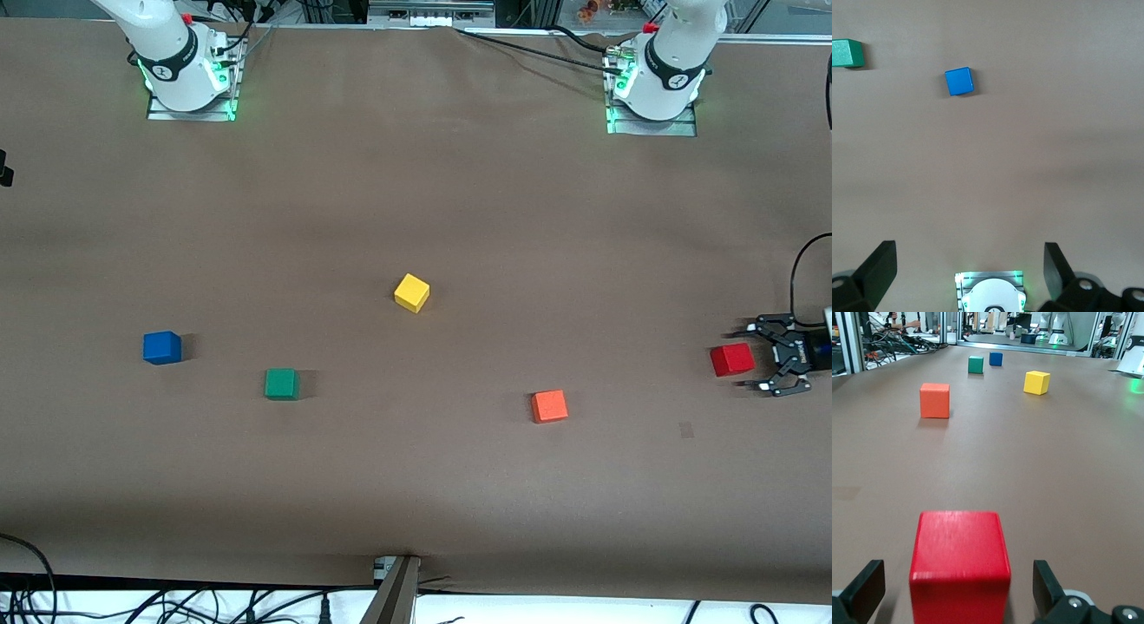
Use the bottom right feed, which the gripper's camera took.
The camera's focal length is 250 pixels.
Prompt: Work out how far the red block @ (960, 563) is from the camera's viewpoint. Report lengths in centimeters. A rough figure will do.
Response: 13 cm

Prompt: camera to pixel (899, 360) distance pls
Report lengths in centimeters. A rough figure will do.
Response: 103 cm

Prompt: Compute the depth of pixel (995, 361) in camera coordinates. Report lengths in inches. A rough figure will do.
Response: 42 in

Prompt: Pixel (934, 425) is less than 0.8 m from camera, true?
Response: yes

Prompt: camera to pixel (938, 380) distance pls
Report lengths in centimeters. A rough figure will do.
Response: 72 cm

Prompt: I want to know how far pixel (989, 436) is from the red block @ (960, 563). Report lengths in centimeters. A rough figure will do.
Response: 29 cm

